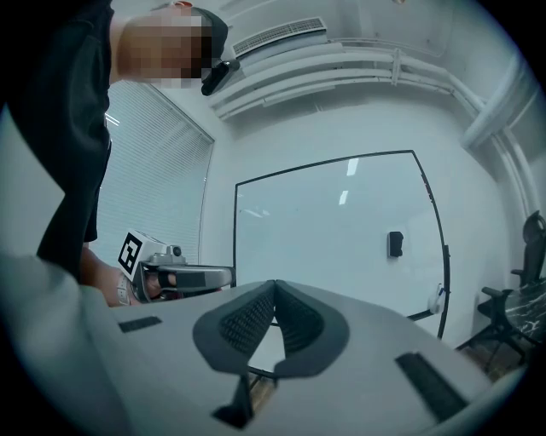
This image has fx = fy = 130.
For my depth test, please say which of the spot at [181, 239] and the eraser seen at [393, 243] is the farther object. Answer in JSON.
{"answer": "spot at [181, 239]"}

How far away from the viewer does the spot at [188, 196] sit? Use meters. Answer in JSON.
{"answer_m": 0.920}

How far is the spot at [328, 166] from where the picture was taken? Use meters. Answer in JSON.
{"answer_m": 0.695}

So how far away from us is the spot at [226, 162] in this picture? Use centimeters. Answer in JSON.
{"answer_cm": 137.2}

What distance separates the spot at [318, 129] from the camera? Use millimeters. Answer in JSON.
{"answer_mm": 1128}

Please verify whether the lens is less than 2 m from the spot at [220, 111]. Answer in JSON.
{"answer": true}

